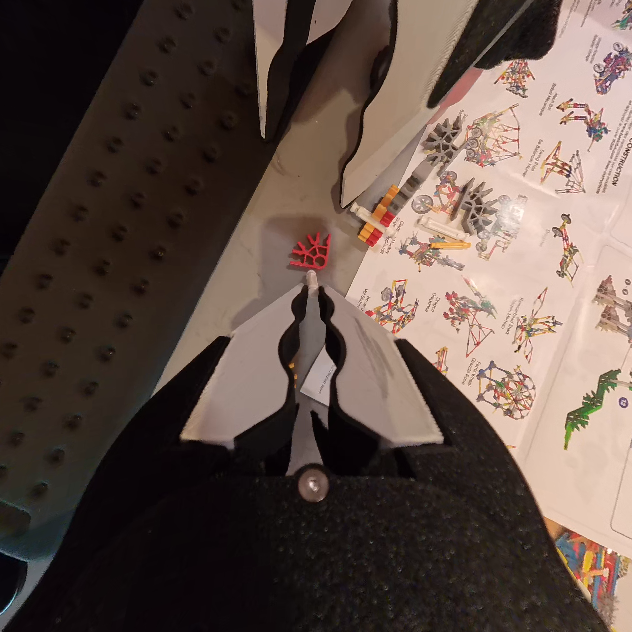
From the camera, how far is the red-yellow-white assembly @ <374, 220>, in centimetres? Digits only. 16
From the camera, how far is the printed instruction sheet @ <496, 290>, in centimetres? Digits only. 18
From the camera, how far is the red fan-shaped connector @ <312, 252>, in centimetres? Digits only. 18
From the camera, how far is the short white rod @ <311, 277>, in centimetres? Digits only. 16
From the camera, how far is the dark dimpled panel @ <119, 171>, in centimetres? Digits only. 15
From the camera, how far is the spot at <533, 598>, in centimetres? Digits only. 4
